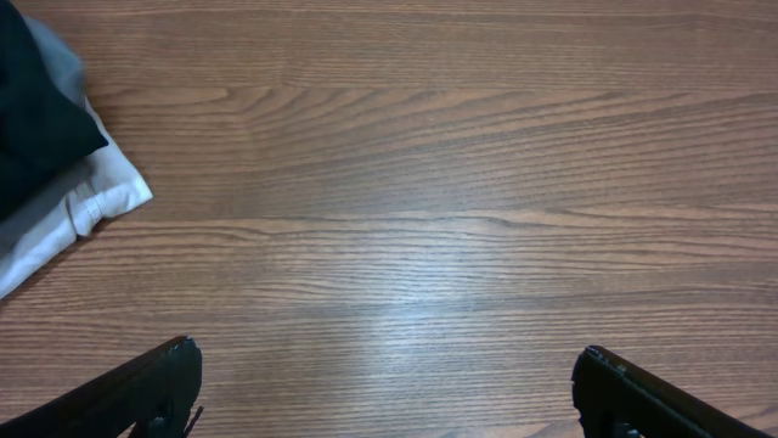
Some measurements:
The grey cloth at x=61, y=60: how far in front of the fingers, along the direction the hand points, in millimeters? A rough figure will do.
212
Where's the grey cloth at x=61, y=60 relative to the claw, left or right?
left
What's the distance between the gripper's fingertips and the black cloth at x=50, y=133, in millimeters? A rough figure will do.
239
